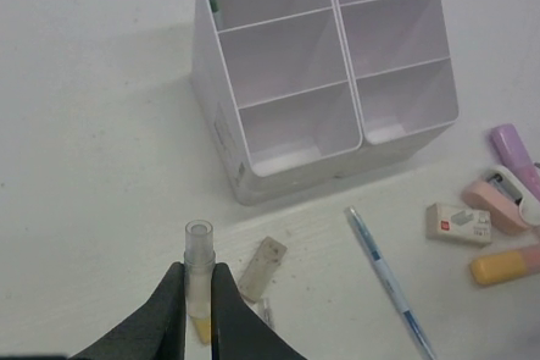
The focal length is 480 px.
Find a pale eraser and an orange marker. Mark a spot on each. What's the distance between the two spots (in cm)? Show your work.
Pale eraser: at (261, 269), depth ≈ 38.8 cm
Orange marker: at (522, 262), depth ≈ 41.4 cm
Gap in the image plane ≈ 23.2 cm
Depth gap = 41.4 - 38.8 = 2.6 cm
Straight-line distance = √(gap in the image plane² + depth gap²) = √(23.2² + 2.6²) = 23.3 cm
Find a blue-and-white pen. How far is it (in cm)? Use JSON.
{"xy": [391, 289], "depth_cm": 40.4}
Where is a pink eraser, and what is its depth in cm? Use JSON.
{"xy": [501, 198], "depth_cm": 42.3}
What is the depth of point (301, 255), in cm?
40.8
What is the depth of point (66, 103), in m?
0.42
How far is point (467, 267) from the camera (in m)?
0.42
